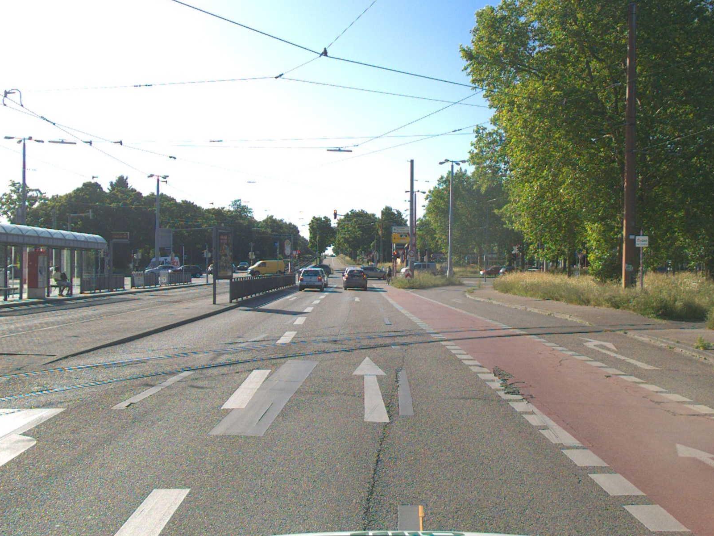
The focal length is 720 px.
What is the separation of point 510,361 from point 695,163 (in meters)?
22.9

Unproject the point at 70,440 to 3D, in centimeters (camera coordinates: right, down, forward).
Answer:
(-251, 143, 636)

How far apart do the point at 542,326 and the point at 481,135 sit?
2160 centimetres

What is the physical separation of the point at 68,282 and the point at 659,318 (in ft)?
87.7

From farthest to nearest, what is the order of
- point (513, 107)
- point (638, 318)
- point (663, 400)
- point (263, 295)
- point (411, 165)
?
point (411, 165)
point (263, 295)
point (513, 107)
point (638, 318)
point (663, 400)

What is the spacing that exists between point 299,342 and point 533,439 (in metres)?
8.19

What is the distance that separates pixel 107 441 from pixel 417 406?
325 centimetres

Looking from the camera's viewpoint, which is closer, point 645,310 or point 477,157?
point 645,310

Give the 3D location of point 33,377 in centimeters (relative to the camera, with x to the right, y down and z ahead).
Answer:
(-429, 138, 965)

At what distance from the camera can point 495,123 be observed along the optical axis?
3836cm

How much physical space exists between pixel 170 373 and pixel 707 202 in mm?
26216

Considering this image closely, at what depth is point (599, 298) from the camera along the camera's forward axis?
2654cm

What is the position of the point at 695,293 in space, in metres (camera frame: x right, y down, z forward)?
(10.65, 0.75, 22.52)

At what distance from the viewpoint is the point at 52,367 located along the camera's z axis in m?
10.4

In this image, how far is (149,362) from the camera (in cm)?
1116

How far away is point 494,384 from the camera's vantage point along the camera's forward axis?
9.36 m

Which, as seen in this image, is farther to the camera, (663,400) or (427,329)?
(427,329)

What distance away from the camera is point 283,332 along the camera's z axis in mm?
16434

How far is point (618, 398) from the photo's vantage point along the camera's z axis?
848cm

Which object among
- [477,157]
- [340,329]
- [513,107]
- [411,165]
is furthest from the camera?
[411,165]

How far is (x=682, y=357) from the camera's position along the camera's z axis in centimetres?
1247

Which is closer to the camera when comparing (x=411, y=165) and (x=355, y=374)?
(x=355, y=374)

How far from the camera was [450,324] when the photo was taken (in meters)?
18.7
